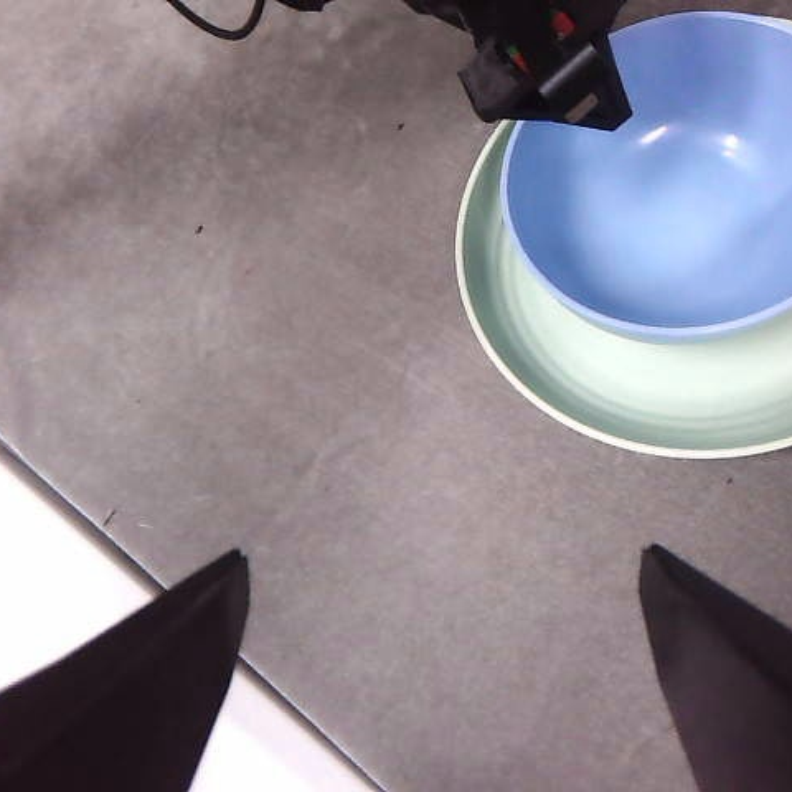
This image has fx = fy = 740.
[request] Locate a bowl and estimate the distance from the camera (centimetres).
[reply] [695, 165], 34.1cm
